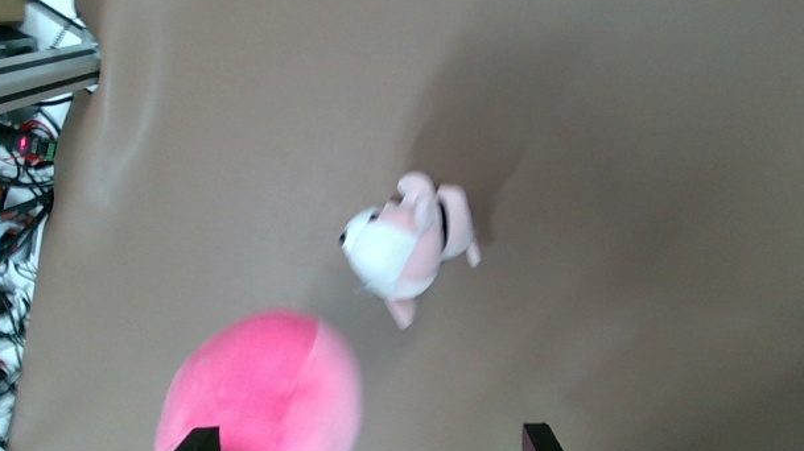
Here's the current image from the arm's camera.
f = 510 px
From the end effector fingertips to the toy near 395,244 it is 15.4 inches.
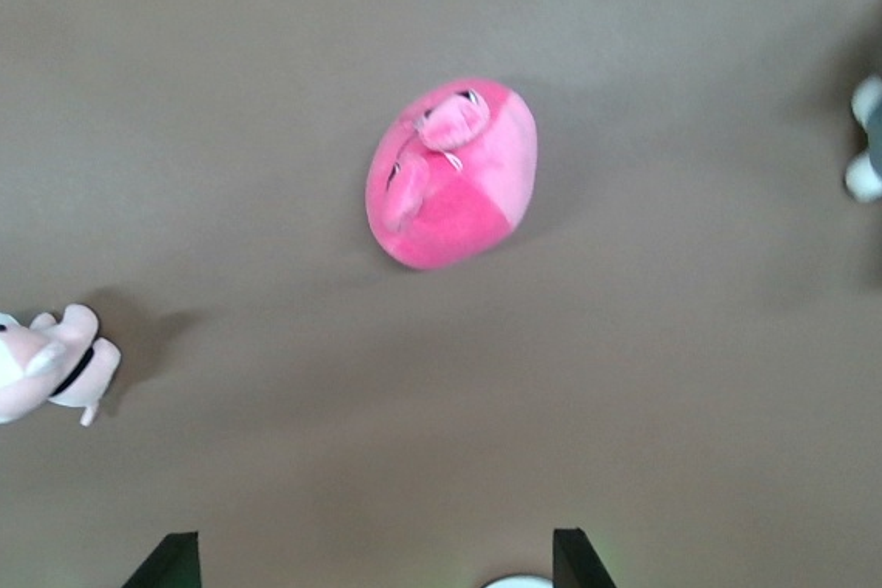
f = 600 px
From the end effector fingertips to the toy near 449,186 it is 15.0 inches.
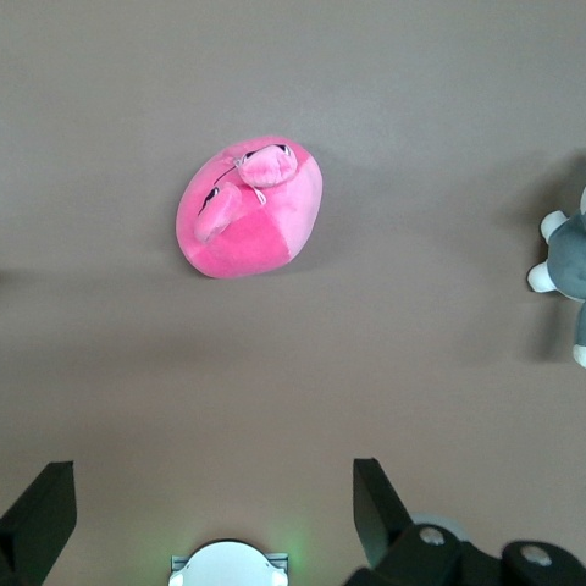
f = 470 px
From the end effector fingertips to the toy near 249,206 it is 13.9 inches.
